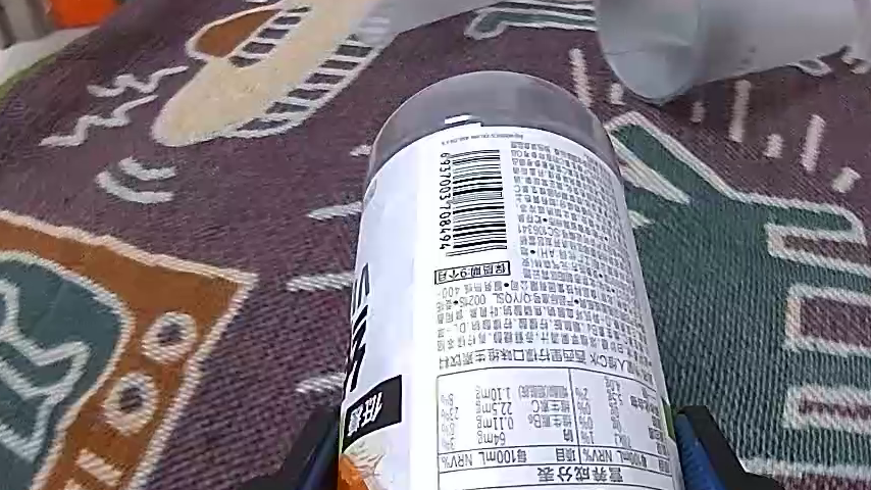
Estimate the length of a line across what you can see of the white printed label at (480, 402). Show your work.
Physical span ~ 5.3 cm
Edge pixels: (342, 408), (666, 396)
Span in pixels = sqrt((666 - 342)**2 + (408 - 396)**2) = 324 px
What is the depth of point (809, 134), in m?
0.291
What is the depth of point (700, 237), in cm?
24.1
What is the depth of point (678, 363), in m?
0.202
